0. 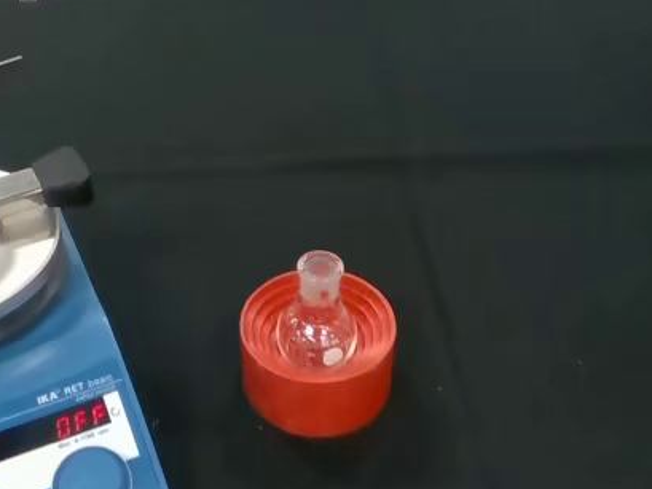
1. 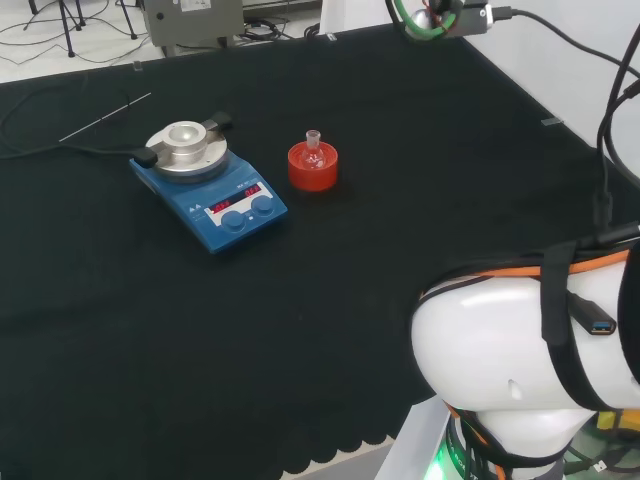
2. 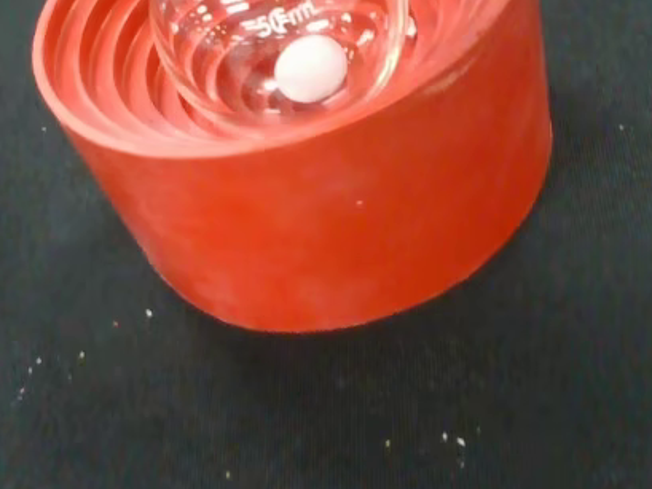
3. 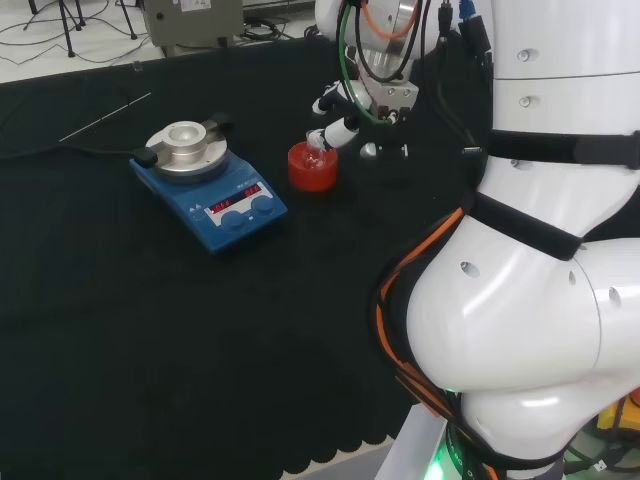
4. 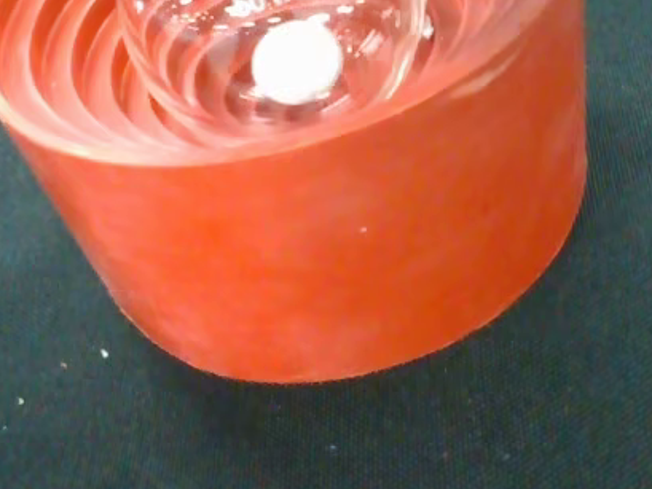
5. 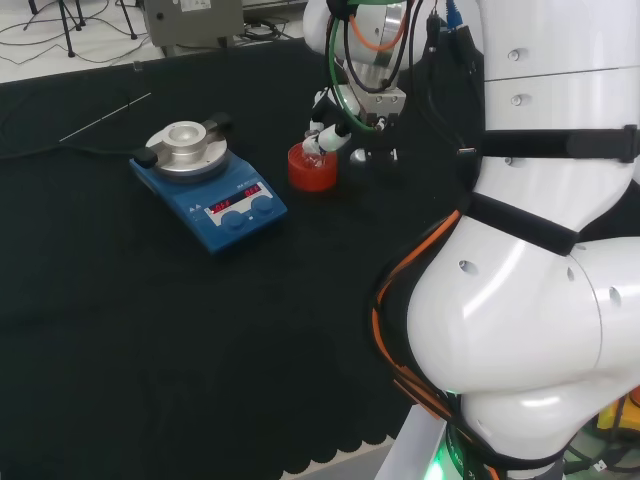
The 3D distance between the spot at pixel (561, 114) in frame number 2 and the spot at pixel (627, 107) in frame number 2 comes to 0.013 m.
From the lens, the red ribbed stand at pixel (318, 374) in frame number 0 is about 0.569 m away.
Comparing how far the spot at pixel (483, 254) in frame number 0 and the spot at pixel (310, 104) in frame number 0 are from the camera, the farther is the spot at pixel (310, 104) in frame number 0.
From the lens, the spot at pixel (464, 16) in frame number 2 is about 0.170 m away.
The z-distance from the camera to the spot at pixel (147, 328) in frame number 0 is 0.650 m.
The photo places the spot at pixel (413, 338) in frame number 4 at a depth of 0.150 m.
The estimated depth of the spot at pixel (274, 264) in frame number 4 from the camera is 0.133 m.
